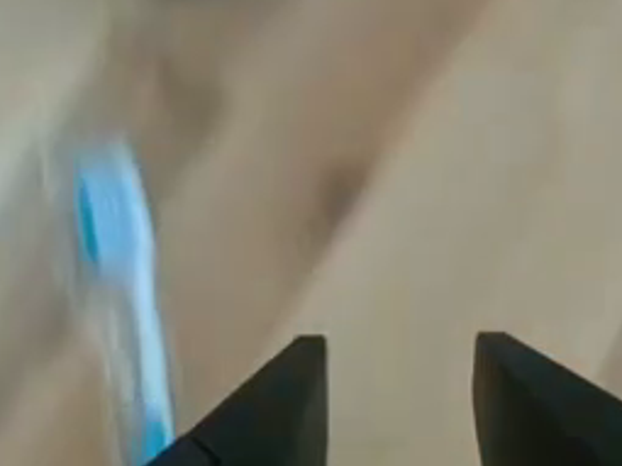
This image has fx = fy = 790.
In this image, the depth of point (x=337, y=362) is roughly 213mm.
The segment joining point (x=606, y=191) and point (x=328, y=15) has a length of 101mm.
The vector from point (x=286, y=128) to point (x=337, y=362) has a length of 66mm.
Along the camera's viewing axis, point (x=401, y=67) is 231mm out.
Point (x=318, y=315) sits 214mm from the camera.
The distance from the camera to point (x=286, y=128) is 220mm.
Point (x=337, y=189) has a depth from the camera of 221mm.
